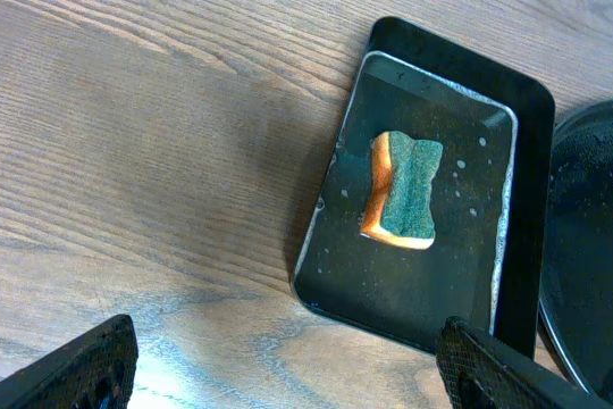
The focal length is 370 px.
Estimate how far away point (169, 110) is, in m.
0.30
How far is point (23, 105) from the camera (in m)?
0.28
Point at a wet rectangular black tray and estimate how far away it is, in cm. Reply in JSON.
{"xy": [435, 92], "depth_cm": 35.9}
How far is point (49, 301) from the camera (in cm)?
24.7
